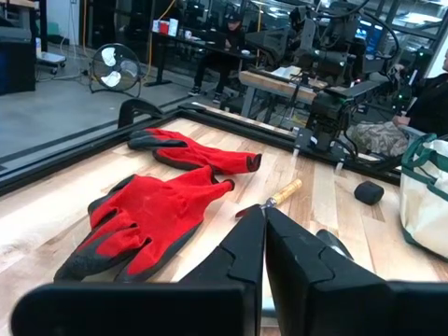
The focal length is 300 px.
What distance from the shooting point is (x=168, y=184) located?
0.394 metres

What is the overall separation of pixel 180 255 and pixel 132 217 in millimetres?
65

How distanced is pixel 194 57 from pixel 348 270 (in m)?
4.139

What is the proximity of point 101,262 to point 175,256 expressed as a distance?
90mm

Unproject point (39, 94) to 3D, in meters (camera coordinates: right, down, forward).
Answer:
(-1.798, -0.715, 3.017)

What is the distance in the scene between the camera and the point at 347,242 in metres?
0.415

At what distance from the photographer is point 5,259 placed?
0.914 feet

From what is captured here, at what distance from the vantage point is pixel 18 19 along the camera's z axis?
2.898 metres

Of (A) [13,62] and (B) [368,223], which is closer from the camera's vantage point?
(B) [368,223]

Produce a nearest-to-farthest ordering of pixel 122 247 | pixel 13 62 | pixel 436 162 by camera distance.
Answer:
1. pixel 122 247
2. pixel 436 162
3. pixel 13 62

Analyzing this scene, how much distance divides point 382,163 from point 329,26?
325 mm

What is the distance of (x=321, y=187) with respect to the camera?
0.563 metres

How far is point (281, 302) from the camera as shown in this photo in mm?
81

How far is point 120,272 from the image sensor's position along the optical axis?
0.268m

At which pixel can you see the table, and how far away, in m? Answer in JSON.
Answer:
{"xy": [347, 203], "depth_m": 0.528}

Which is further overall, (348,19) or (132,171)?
(348,19)

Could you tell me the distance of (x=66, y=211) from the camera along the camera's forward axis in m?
0.357

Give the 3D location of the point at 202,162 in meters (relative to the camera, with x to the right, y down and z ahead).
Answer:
(-0.036, -0.008, 0.502)
